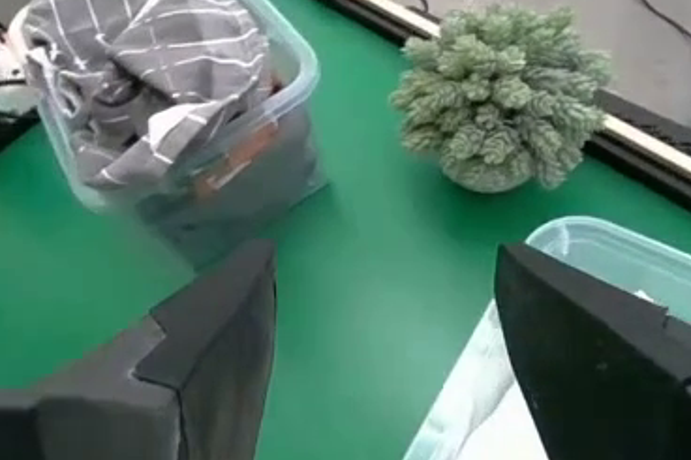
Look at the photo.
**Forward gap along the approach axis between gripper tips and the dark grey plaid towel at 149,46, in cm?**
33.2

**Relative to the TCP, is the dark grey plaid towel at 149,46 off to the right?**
no

